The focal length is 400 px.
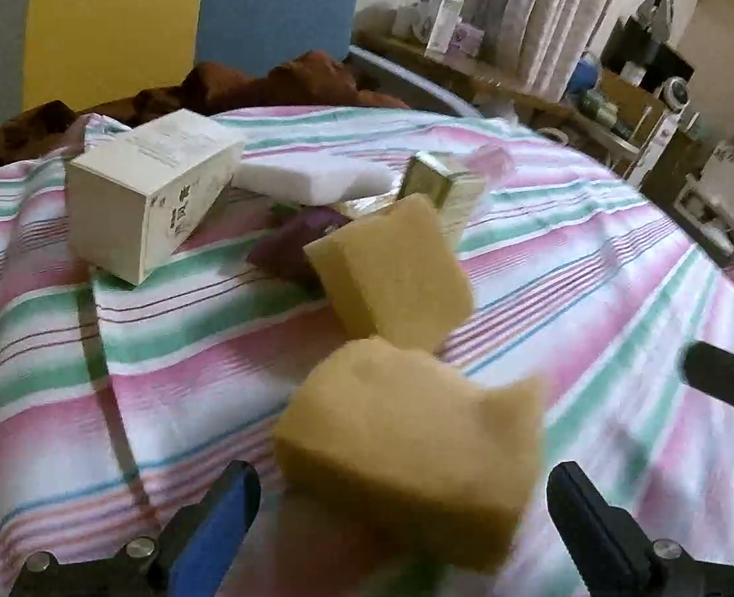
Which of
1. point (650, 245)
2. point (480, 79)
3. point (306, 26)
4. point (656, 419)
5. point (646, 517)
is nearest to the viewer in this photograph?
point (646, 517)

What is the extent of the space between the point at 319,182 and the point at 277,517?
5.84 inches

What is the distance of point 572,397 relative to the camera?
193mm

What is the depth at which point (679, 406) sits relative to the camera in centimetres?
20.8

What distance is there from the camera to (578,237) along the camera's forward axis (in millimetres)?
353

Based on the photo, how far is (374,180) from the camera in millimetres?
212

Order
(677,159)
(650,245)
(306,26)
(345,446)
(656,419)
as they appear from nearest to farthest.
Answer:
(345,446) < (656,419) < (650,245) < (306,26) < (677,159)

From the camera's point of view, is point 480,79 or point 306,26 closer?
point 306,26

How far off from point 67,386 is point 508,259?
0.914ft

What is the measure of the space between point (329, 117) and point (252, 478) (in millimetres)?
373

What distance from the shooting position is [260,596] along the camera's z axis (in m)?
0.095

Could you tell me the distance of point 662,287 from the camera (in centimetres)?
34.0

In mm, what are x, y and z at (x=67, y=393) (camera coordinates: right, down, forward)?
(-121, 33, 125)

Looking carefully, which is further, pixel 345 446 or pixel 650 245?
pixel 650 245

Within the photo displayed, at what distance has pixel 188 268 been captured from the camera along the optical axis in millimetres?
193

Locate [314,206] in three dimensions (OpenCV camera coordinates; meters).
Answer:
(-0.027, -0.047, 0.201)

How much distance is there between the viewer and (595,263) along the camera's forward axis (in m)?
0.324

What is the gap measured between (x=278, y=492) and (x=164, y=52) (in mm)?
860

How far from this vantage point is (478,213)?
12.63 inches

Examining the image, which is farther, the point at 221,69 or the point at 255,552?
the point at 221,69

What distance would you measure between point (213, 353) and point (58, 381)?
0.233 ft

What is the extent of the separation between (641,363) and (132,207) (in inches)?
12.31

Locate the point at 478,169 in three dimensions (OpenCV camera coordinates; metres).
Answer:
(0.079, -0.096, 0.275)
